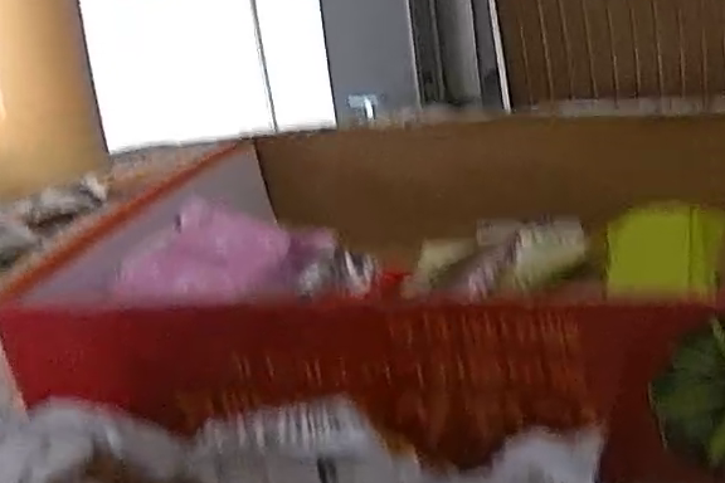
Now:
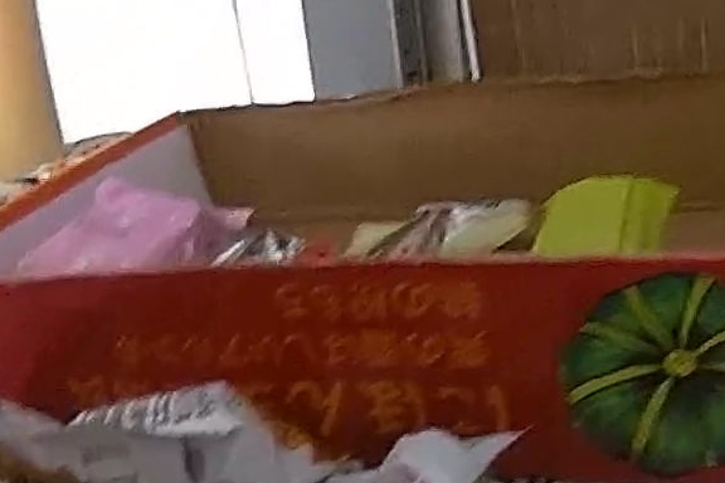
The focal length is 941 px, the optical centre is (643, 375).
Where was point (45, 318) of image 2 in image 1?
[157, 339]
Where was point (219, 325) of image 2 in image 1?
[333, 348]
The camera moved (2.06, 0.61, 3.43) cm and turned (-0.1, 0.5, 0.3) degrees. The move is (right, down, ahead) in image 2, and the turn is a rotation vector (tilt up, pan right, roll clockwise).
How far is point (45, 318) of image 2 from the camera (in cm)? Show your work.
Same point in image 1: (157, 339)
Lens distortion: too large to triangulate
Estimated depth ≈ 25.1 cm
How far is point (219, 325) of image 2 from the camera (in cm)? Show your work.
Same point in image 1: (333, 348)
Lens distortion: too large to triangulate
Estimated depth ≈ 24.4 cm
